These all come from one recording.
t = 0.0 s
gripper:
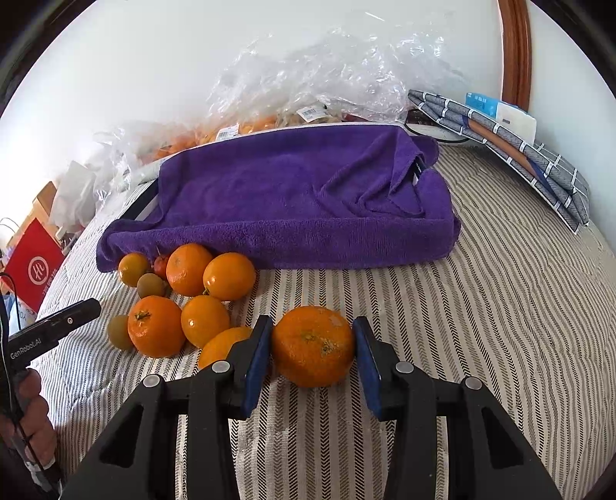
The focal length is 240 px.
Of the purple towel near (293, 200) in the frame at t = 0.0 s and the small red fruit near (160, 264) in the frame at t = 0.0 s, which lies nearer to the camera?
the small red fruit
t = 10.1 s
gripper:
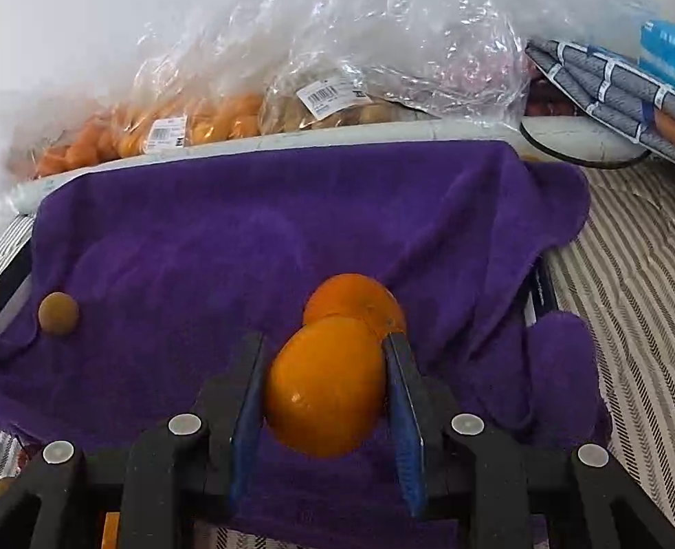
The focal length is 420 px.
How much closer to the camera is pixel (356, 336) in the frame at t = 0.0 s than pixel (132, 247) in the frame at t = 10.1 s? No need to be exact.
166 millimeters
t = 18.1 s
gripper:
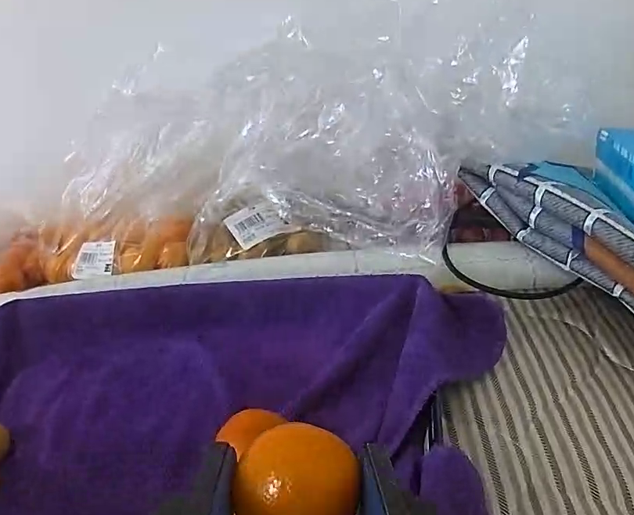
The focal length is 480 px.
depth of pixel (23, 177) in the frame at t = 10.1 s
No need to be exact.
335 millimeters
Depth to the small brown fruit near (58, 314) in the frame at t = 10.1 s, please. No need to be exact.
210 millimeters
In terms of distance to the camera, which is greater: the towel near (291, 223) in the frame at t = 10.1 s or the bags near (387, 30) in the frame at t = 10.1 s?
the bags
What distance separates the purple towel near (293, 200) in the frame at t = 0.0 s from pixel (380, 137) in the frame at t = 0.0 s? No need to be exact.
142 millimeters
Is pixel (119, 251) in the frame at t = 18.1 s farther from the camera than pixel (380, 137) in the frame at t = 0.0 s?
yep
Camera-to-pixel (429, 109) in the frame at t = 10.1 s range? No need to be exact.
271 millimeters
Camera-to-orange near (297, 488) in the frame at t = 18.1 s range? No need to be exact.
94 millimeters
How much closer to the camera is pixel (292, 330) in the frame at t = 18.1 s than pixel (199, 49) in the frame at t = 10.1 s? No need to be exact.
65 millimeters
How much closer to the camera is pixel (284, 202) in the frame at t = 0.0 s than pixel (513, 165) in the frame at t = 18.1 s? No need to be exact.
95 millimeters
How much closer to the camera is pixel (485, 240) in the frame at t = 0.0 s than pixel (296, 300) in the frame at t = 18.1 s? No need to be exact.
139 millimeters
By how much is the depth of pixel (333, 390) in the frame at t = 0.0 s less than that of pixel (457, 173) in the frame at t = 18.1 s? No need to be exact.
209 millimeters
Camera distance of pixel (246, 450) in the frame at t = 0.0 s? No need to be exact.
91 millimeters
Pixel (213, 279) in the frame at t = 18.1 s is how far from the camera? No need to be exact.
328 millimeters
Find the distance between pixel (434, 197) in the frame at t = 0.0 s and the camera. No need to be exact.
159 millimeters
